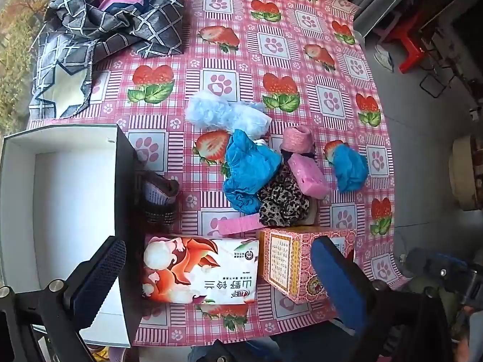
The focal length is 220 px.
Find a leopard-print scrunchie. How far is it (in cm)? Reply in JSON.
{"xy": [282, 200], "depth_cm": 29.0}
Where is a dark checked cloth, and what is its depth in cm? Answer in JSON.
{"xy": [115, 27], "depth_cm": 30.5}
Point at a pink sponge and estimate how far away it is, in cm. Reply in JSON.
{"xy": [309, 174], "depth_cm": 29.1}
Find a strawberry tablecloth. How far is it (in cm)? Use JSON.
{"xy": [295, 38], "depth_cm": 42.4}
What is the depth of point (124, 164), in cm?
26.8
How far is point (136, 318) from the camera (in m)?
0.252
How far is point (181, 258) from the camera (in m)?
0.257
